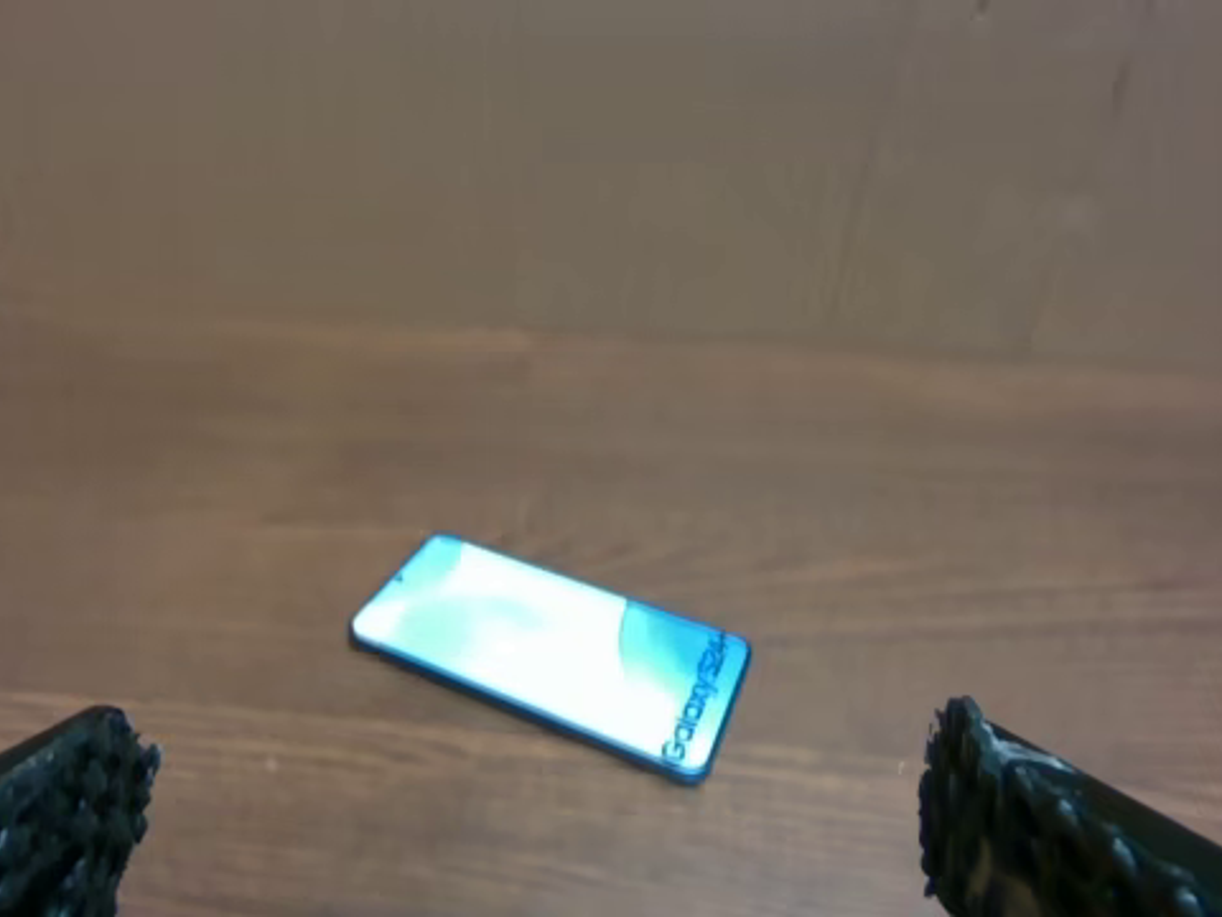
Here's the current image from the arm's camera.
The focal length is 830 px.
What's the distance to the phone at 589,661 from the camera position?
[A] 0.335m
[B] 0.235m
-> A
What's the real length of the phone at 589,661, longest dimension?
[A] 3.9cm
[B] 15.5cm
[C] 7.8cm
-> B
